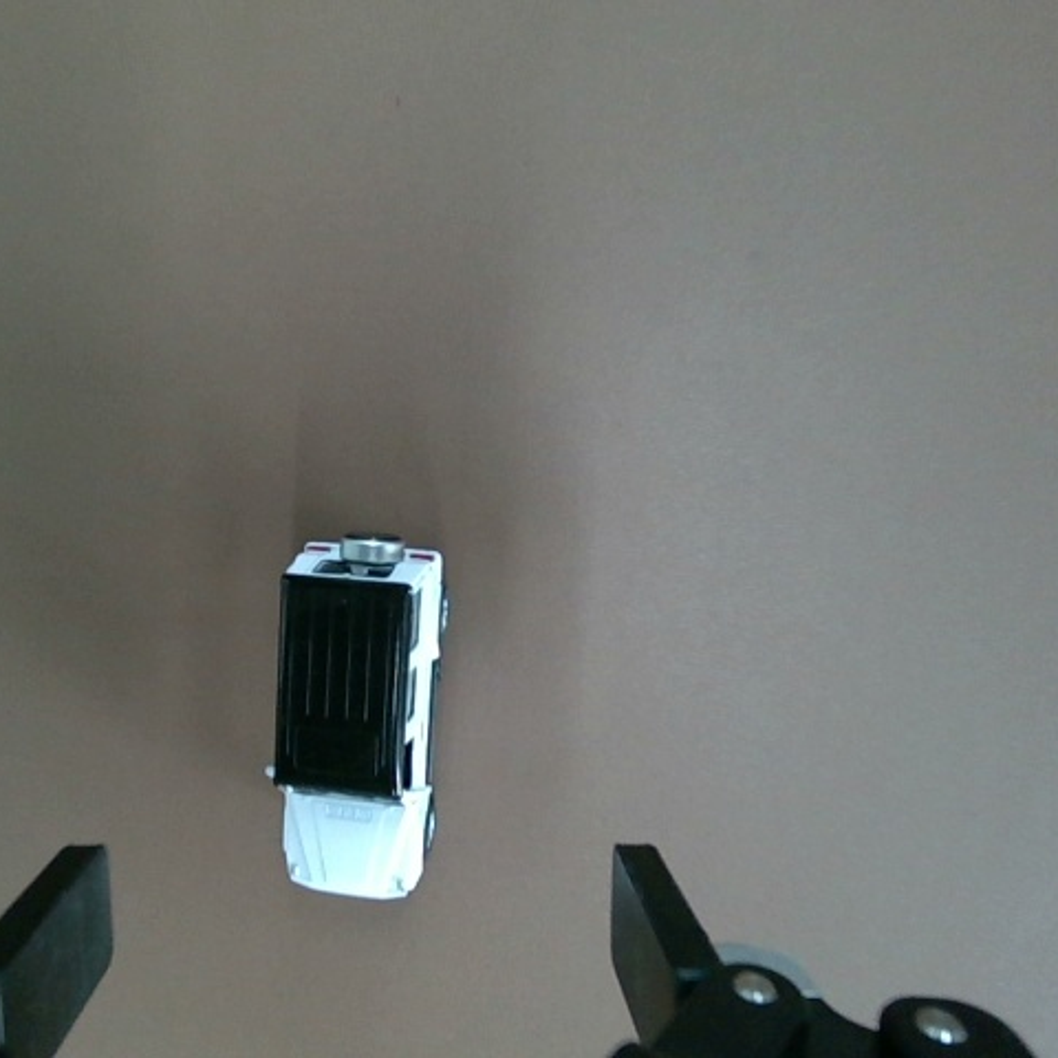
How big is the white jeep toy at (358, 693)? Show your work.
True size: about 12.8 cm
Endpoints: (347, 894), (367, 533)
Size in pixels = sqrt((367 - 347)^2 + (894 - 533)^2) = 362 px
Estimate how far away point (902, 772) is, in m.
0.296
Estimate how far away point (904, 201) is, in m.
0.278
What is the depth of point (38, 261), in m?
0.325
